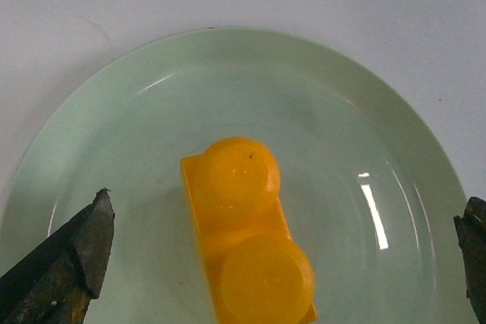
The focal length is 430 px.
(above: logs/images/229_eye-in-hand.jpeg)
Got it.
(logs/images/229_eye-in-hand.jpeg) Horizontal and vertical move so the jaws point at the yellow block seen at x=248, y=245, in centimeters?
0.8 cm to the left; 2.1 cm down.
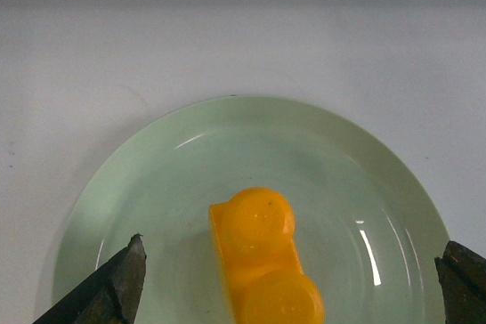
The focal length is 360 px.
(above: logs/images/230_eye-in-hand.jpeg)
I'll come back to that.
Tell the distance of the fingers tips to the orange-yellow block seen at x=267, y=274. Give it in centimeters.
2.8 cm.
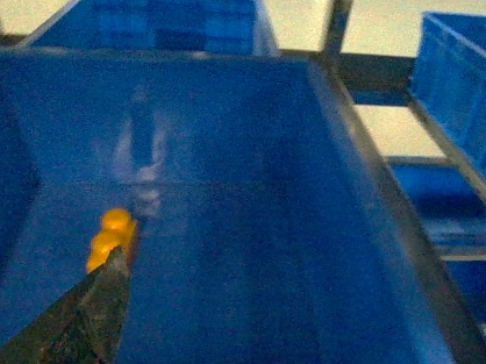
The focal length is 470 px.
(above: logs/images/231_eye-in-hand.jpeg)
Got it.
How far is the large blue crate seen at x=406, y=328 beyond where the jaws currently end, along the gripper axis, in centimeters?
10.5 cm.
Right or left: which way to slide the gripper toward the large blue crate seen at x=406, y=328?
Right.
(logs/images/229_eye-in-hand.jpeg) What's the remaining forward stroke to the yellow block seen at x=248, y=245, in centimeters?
1.3 cm.
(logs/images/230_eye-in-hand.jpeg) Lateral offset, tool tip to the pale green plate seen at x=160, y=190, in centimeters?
5.7 cm to the left.
